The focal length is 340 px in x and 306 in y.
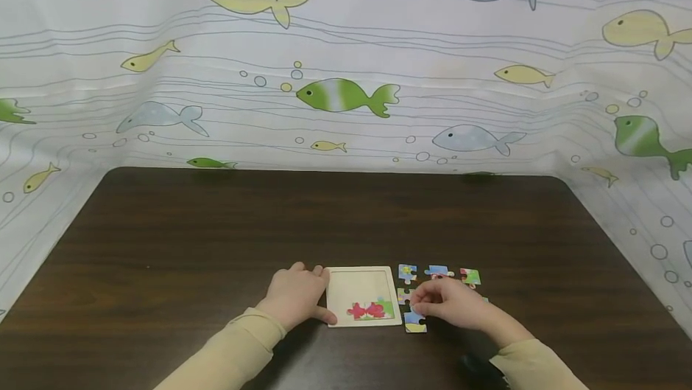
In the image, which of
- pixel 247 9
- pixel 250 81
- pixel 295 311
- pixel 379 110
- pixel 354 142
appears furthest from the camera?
pixel 354 142

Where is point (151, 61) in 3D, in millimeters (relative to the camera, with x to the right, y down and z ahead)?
(-293, -223, 501)

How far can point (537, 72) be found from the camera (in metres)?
0.561

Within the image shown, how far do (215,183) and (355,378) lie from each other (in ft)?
1.599

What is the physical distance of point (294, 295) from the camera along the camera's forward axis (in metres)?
0.431

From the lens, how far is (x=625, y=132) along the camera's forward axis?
2.045 feet

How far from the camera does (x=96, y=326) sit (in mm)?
464

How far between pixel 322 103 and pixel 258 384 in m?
0.482

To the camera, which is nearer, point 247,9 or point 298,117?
point 247,9

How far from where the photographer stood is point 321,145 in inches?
26.69

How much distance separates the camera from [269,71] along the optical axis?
543 mm

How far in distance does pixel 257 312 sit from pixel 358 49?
1.447 feet

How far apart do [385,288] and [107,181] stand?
606 millimetres

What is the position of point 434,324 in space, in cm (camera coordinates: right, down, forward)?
(13.1, 21.2, 51.1)

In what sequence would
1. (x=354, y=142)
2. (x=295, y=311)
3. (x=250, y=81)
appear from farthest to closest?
(x=354, y=142), (x=250, y=81), (x=295, y=311)

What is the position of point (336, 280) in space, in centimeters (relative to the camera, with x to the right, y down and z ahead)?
(-1.7, 15.4, 55.5)

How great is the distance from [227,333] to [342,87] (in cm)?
44.0

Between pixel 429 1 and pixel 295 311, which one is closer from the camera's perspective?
pixel 295 311

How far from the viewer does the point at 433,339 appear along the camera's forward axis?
487 millimetres

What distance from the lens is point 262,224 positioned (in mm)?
613

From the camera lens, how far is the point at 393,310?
0.524 m

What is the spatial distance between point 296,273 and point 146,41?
42.2cm

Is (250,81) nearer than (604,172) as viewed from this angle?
Yes
